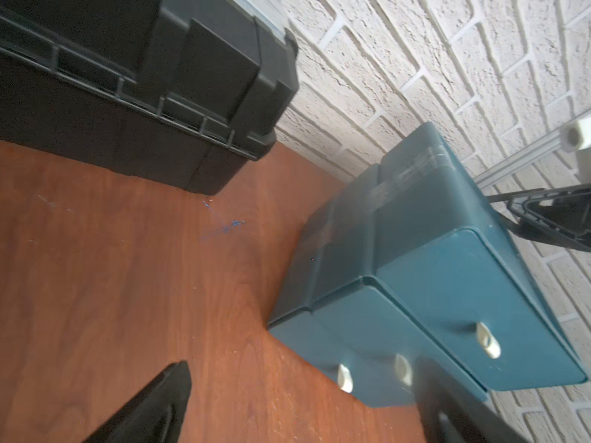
Compute the depth of the spot at column 44, row 272 in camera coordinates. -> 19.4 cm
Measure how far the spot at column 567, row 426 and the spot at column 424, row 414 are from each other. -> 72.8 cm
Where along the depth axis is the spot at column 567, row 426, counting from the camera? -> 48.1 cm
How far back from the lens is the spot at column 559, row 34? -> 43.0 cm
Estimate the true distance between the spot at column 166, row 212 and the spot at column 423, row 247. -> 25.8 cm
closer to camera: the spot at column 424, row 414 or the spot at column 423, row 247? -> the spot at column 424, row 414
closer to camera: the spot at column 129, row 334 or the spot at column 166, row 212? -> the spot at column 129, row 334
